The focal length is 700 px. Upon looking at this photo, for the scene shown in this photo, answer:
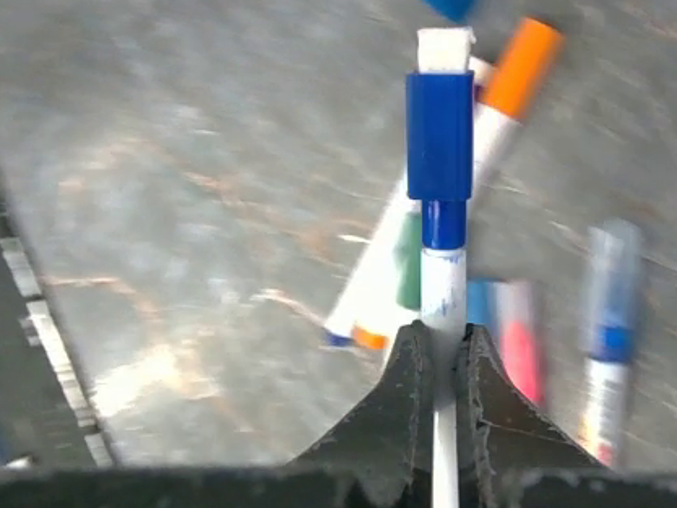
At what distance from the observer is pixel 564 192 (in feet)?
0.718

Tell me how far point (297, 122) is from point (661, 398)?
0.162m

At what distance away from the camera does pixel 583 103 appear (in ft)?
0.704

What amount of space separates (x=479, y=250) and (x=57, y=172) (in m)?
0.200

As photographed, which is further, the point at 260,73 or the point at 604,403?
the point at 260,73

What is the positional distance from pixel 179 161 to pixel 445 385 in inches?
8.53

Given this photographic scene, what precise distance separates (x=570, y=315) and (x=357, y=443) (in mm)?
152

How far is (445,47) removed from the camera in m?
0.123

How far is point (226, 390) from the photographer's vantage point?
0.958ft

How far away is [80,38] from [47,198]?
0.072 metres

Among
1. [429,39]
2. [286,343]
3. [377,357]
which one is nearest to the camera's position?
[429,39]

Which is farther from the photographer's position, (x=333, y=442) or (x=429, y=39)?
(x=429, y=39)

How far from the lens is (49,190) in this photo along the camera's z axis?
337 millimetres

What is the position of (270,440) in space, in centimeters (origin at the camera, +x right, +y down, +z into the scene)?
(-2.5, 7.3, 28.2)

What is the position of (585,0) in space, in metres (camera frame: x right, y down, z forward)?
(0.078, -0.081, 0.213)

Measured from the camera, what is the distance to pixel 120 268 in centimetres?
31.7

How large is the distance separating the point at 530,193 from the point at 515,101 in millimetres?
30

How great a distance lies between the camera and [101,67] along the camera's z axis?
318 mm

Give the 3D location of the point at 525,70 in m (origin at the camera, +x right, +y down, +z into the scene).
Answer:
(0.059, -0.058, 0.216)

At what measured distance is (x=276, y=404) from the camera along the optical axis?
28.0cm

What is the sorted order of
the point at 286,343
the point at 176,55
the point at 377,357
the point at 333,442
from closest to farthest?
the point at 333,442 < the point at 377,357 < the point at 286,343 < the point at 176,55

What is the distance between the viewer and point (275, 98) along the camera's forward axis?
0.274 m

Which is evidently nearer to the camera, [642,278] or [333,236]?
[642,278]
